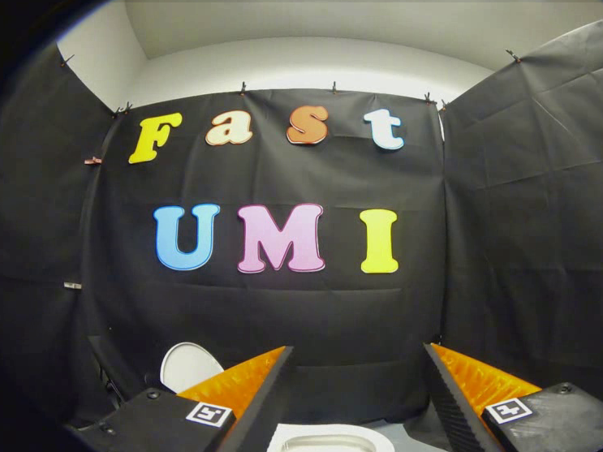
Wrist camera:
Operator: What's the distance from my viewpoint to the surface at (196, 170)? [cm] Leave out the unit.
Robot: 115.3
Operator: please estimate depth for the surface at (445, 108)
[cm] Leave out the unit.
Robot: 113.8
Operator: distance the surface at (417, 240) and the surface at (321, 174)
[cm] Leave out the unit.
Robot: 55.2
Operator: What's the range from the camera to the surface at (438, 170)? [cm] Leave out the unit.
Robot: 113.4
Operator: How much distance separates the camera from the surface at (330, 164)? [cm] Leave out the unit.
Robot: 117.2
